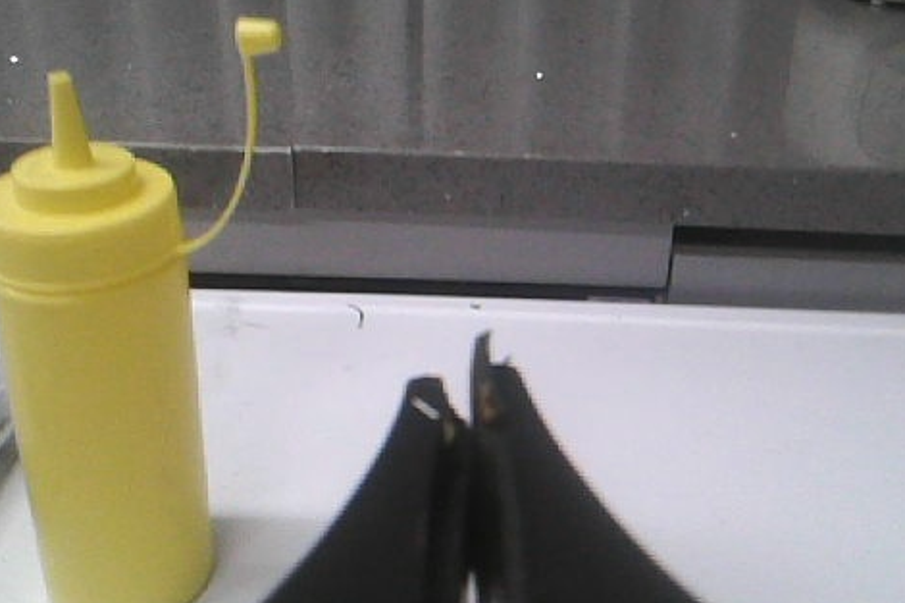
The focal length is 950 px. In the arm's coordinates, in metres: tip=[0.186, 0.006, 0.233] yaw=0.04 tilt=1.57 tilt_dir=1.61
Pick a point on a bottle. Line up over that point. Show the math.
Bottle: pixel (83, 247)
Spot straight below the gripper: below the picture
Offset right in the picture ~ -0.116 m
Offset up in the picture ~ 0.166 m
Picture right, in the arm's axes = (cos(yaw), sin(yaw)) = (cos(0.04), sin(0.04)) = (0.999, 0.040)
Picture up, in the arm's axes = (-sin(yaw), cos(yaw)) = (-0.040, 0.999)
Move = offset right * picture right + offset up * picture up = -0.116 * (0.999, 0.040) + 0.166 * (-0.040, 0.999) = (-0.123, 0.161) m
Target = tip + move = (0.186, 0.006) + (-0.123, 0.161) = (0.063, 0.167) m
Length of the move = sqrt((-0.123)**2 + 0.161**2) = 0.203 m
Lined up already (within 0.02 m)? 0.203 >= 0.02, so no
